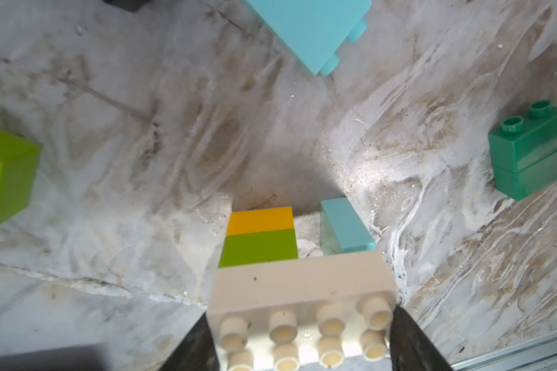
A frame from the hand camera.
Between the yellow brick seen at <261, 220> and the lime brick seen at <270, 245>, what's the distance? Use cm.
Straight line: 1.8 cm.
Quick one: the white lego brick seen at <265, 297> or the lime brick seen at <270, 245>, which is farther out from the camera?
Probably the lime brick.
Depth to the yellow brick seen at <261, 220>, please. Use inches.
Approximately 4.7 in.
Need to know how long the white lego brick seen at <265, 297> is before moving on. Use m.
Approximately 0.062 m.
